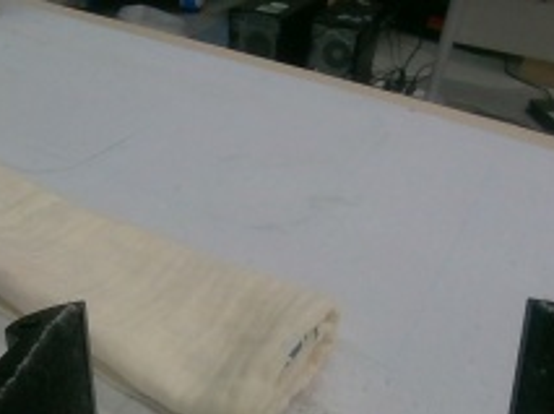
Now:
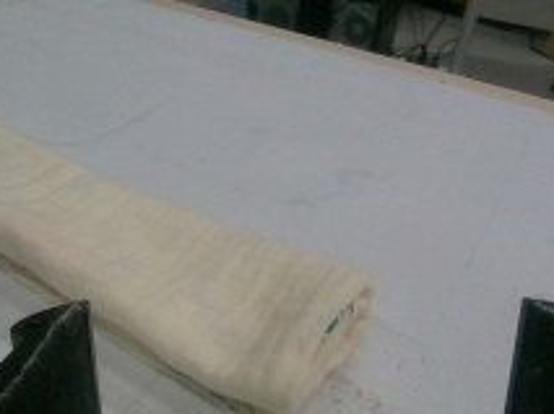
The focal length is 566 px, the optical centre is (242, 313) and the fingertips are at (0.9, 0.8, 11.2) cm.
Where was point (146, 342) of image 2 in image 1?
[116, 367]
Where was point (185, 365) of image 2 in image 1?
[153, 390]
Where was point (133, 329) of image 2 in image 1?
[103, 355]
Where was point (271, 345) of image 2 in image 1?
[237, 369]
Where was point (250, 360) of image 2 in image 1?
[217, 384]
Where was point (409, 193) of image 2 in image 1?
[377, 218]
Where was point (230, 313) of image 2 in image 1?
[198, 338]
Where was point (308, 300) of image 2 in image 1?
[274, 325]
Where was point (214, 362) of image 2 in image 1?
[181, 387]
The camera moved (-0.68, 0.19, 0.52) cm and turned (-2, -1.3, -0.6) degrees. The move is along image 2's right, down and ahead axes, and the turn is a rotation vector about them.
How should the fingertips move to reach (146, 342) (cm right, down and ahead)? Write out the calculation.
Same point in image 1: (116, 367)
Lens distortion: small
Corrected for the turn = (116, 367) rotated by (2, 1.3, 0.6) degrees = (129, 346)
Parallax in x = 129 − 146 = -17 px
Pixels from centre = 129 − 242 = -113 px
Depth = (focal length × move right − pixels from centre × move ahead) / parallax = (566 × (-0.68) − (-113) × 0.52) / (-17) = (-384.88 − (-58.76)) / (-17) = -326.12 / (-17) = 19.2 cm
Right of the camera = (x − centre x) × depth / focal length = (146 − 242) × 19.2 / 566 = -3.3 cm
Down from the camera = (y − centre y) × depth / focal length = (342 − 313) × 19.2 / 566 = 1.0 cm
Offset = (right, down, depth) − fingertips = (-3.3, 1.0, 19.2) − (0.9, 0.8, 11.2) = (-4.2, 0.2, 8.0) cm
Is that point where the fingertips would close? no
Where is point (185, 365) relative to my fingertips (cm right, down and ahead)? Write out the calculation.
Same point in image 1: (153, 390)
Lens distortion: small
Corrected for the turn = (153, 390) rotated by (2, 1.3, 0.6) degrees = (166, 369)
Parallax in x = 166 − 185 = -19 px
Pixels from centre = 166 − 242 = -76 px
Depth = (focal length × move right − pixels from centre × move ahead) / parallax = (566 × (-0.68) − (-76) × 0.52) / (-19) = (-384.88 − (-39.52)) / (-19) = -345.36 / (-19) = 18.2 cm
Right of the camera = (x − centre x) × depth / focal length = (185 − 242) × 18.2 / 566 = -1.8 cm
Down from the camera = (y − centre y) × depth / focal length = (365 − 313) × 18.2 / 566 = 1.7 cm
Offset = (right, down, depth) − fingertips = (-1.8, 1.7, 18.2) − (0.9, 0.8, 11.2) = (-2.7, 0.9, 7.0) cm
Is that point where the fingertips would close? no
